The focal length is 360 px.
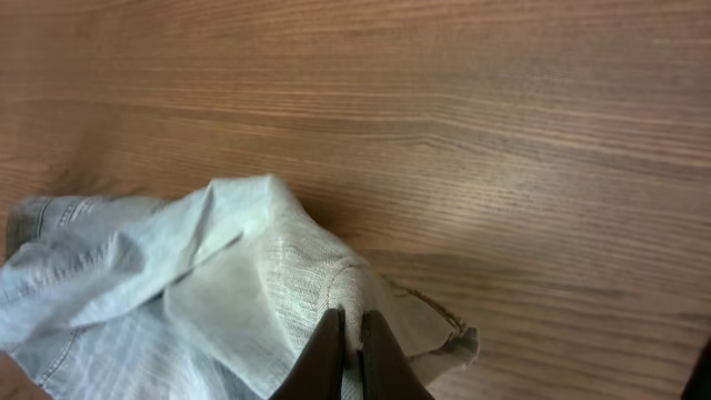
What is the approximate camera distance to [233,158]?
0.365 m

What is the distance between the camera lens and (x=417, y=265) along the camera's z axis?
0.289 metres

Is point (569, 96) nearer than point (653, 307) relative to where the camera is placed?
No

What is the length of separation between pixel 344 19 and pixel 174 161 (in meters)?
0.234

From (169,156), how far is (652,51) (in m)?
0.439

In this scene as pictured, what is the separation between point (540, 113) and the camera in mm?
266

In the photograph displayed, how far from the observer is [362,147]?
0.315m

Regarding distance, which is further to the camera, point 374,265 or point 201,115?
point 201,115

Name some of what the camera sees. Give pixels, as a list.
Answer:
- pale cloth (222, 289)

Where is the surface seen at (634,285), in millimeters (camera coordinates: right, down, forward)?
(187, 57, 236)

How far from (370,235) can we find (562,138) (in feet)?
0.534

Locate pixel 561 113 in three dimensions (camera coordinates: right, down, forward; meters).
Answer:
(0.153, -0.062, 0.261)

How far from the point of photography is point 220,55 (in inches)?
15.12

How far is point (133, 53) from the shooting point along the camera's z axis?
17.10 inches

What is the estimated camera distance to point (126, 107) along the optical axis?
1.413ft

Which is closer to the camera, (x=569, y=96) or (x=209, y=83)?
(x=569, y=96)

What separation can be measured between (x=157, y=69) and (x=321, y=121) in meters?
0.231

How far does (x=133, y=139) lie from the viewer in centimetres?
42.1
